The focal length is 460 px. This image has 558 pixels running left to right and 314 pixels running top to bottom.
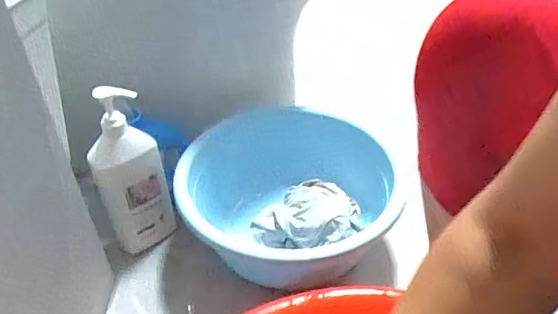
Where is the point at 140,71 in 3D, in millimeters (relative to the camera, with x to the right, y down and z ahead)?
(-296, -181, 975)

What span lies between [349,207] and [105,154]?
1.236 feet

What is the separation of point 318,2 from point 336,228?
517 millimetres

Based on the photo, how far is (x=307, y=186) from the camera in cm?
78.4

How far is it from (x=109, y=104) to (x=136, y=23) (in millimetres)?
230

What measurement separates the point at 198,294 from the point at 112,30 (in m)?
0.489

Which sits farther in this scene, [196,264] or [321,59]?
[321,59]

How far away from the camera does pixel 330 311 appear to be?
0.520 meters

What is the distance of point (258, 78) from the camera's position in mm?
1132

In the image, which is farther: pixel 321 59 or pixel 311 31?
pixel 321 59

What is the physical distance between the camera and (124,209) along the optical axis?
2.423 ft

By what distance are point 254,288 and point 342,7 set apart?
66.3cm

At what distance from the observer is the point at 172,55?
3.108ft

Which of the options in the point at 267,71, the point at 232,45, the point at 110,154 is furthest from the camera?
the point at 267,71

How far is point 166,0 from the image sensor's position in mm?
756

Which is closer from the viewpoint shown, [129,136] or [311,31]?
[129,136]

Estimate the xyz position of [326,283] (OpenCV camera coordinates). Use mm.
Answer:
(75, 201, 726)

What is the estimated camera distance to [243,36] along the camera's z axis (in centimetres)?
94.2

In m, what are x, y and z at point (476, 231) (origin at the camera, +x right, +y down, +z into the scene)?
(0.135, 0.051, 0.314)

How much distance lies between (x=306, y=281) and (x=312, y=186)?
15.8 centimetres

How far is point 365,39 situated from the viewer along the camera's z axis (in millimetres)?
1205

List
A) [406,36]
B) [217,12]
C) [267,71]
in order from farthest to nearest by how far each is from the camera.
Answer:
1. [406,36]
2. [267,71]
3. [217,12]

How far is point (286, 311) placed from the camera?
508 millimetres
